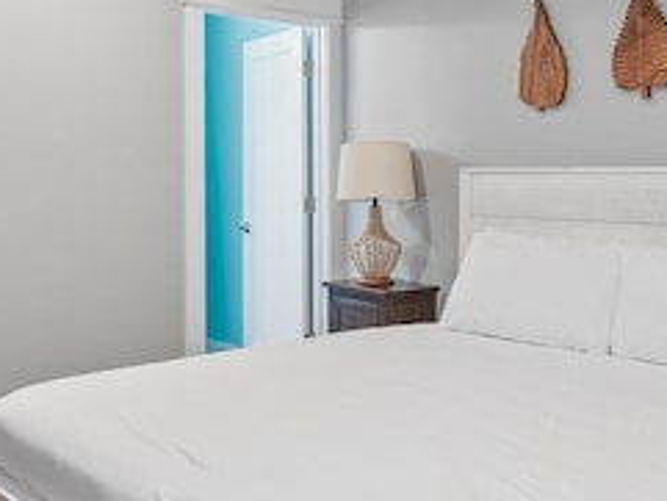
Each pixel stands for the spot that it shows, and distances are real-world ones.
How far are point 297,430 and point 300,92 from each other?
3093mm

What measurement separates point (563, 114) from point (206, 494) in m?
2.46

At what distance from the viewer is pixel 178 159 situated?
4.30 m

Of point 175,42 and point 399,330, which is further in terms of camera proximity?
point 175,42

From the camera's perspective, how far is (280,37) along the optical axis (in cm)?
517

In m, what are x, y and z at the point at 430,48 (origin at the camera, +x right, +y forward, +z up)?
(0.48, 4.35, 0.99)

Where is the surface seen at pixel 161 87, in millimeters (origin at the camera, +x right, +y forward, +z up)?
(-772, 4233, 756)

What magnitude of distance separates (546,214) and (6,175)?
2.22 m

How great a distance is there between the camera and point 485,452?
2.03 metres

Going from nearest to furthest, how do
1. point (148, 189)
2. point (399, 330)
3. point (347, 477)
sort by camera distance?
1. point (347, 477)
2. point (399, 330)
3. point (148, 189)

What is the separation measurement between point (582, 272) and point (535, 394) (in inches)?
30.3

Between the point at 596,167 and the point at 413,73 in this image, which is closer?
the point at 596,167

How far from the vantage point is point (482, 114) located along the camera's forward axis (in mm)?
4102

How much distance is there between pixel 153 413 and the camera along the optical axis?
2399 millimetres

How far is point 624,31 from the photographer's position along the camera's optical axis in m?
3.41

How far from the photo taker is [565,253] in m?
3.24

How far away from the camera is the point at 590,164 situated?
11.9 feet

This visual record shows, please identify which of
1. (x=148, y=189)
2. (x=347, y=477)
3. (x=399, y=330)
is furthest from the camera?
(x=148, y=189)

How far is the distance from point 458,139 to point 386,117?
0.54 meters

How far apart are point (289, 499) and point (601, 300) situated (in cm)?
164

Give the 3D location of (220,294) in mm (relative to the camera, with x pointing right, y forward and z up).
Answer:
(-718, 6095, -274)

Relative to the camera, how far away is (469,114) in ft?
13.7

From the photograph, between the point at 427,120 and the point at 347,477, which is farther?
the point at 427,120
